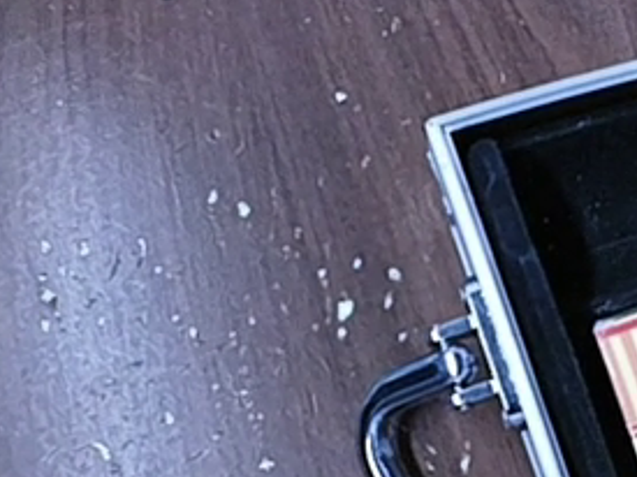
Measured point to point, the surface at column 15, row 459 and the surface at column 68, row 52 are 13 cm apart.
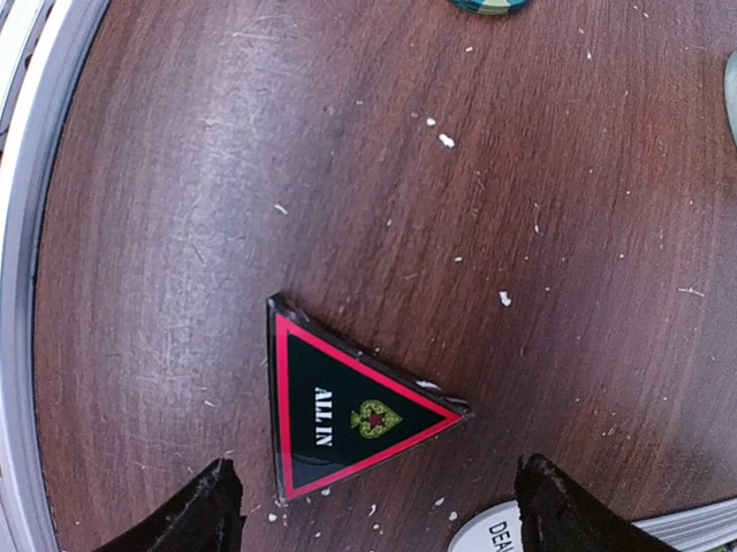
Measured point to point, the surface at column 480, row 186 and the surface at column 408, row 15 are 6 cm apart.
